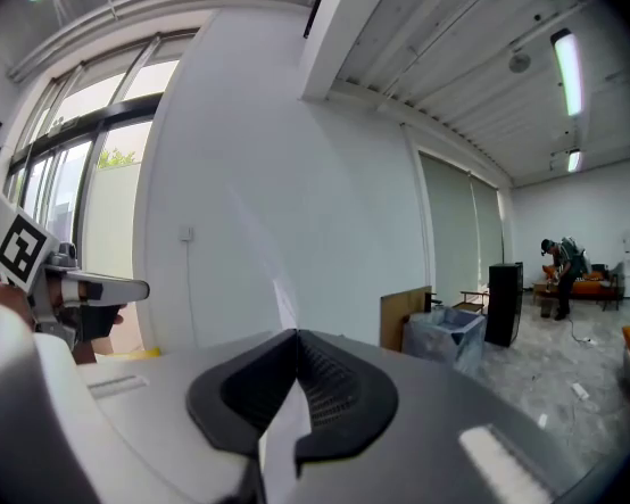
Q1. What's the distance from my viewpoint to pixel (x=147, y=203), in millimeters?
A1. 765 millimeters.

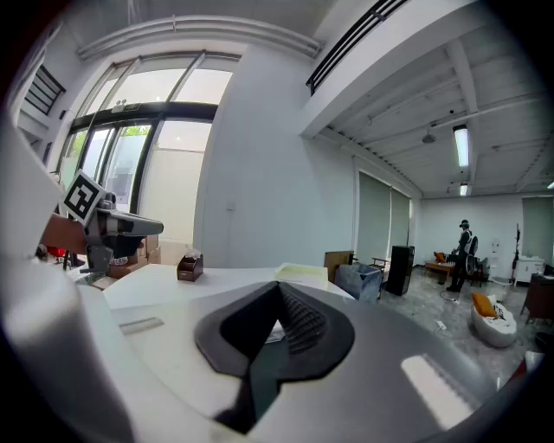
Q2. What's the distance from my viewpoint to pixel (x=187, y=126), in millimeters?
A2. 1384 millimeters.

